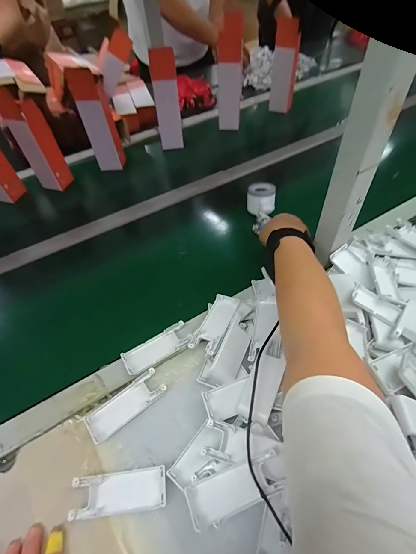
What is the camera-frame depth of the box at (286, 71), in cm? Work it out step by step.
Edges: (290, 18), (280, 113)
Physical size across the view ≈ 28.4 cm
Size in the image = √((290 - 280)² + (113 - 18)²) = 96 px
Focal length ≈ 290 px
Depth = focal length × physical size / size in the image = 290 × 28.4 / 96 = 85.8 cm
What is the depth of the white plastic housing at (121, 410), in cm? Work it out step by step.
Edges: (91, 438), (163, 384)
Physical size across the view ≈ 12.3 cm
Size in the image = √((163 - 91)² + (438 - 384)²) = 90 px
Depth = focal length × physical size / size in the image = 290 × 12.3 / 90 = 39.6 cm
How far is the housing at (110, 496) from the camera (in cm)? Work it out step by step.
Edges: (68, 511), (166, 498)
Physical size across the view ≈ 11.3 cm
Size in the image = √((166 - 68)² + (511 - 498)²) = 99 px
Depth = focal length × physical size / size in the image = 290 × 11.3 / 99 = 33.1 cm
